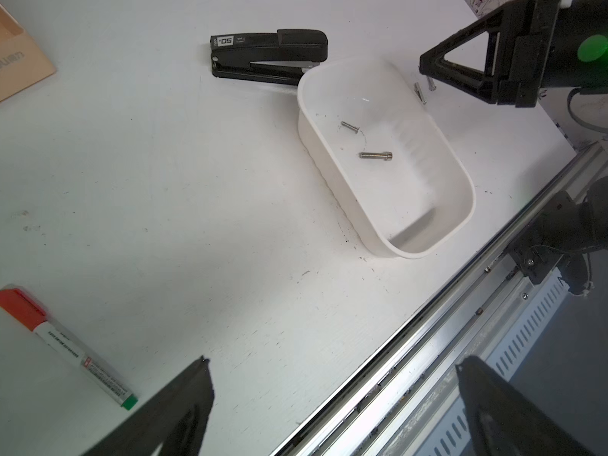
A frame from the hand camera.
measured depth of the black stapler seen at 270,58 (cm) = 33.0
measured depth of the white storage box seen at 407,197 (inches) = 14.6
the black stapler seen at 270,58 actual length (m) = 0.145
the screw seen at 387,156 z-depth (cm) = 37.5
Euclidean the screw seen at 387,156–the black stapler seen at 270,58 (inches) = 7.7
